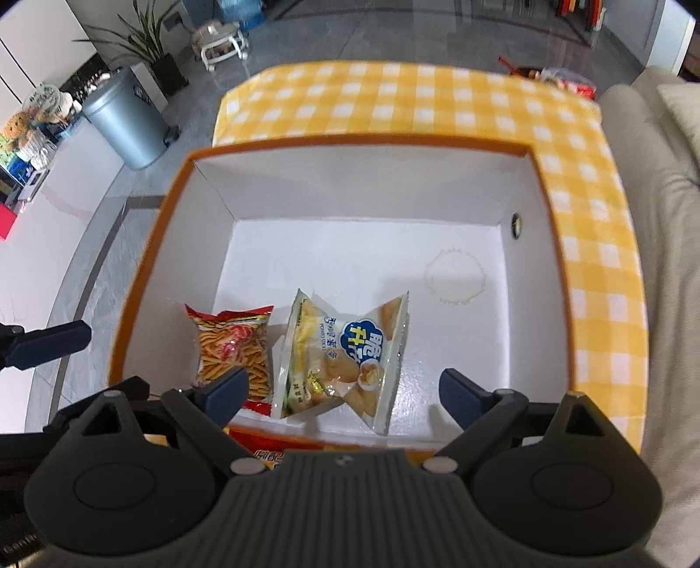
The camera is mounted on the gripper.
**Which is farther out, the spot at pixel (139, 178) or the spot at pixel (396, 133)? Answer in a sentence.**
Between the spot at pixel (139, 178) and the spot at pixel (396, 133), the more distant from the lens is the spot at pixel (139, 178).

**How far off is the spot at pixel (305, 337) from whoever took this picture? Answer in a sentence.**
The camera sees the spot at pixel (305, 337) at a depth of 9.3 in.

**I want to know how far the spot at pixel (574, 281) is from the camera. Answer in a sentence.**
The spot at pixel (574, 281) sits 10.8 in from the camera.

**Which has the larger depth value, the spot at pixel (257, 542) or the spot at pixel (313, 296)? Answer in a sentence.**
Of the two, the spot at pixel (257, 542) and the spot at pixel (313, 296), the farther is the spot at pixel (313, 296).

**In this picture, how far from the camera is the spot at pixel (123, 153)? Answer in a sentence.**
The camera is separated from the spot at pixel (123, 153) by 40.5 in.

